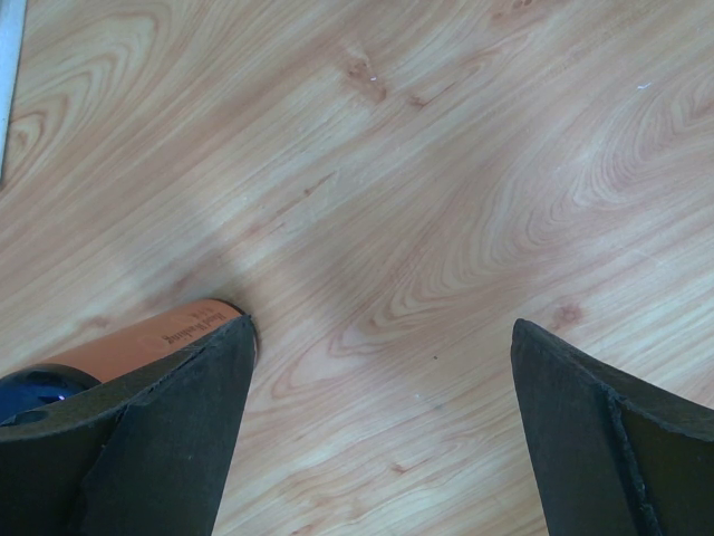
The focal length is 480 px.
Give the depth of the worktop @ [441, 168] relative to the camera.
Around 26.0cm.
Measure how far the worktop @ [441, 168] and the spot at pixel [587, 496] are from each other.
Around 19.6cm.
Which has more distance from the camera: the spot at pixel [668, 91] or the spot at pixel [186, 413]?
The spot at pixel [668, 91].
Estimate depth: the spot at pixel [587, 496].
Around 9.1cm.
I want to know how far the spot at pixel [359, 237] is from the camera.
Around 27.0cm.
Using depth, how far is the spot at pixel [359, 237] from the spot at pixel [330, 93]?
Around 8.0cm.
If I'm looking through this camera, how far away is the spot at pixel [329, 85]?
Around 26.3cm.
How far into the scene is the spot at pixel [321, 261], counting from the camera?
Around 27.4cm.
